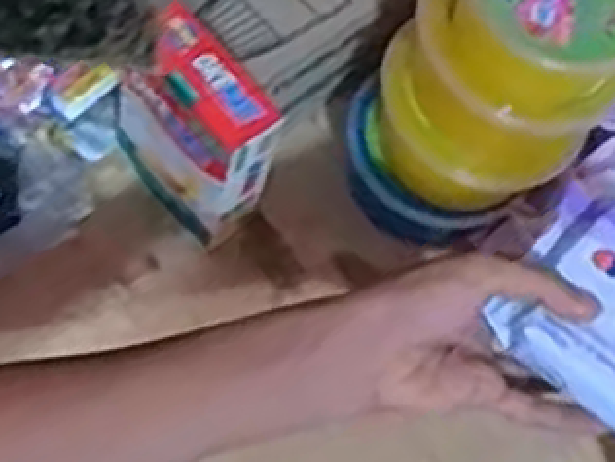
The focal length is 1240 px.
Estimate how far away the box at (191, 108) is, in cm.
71.5
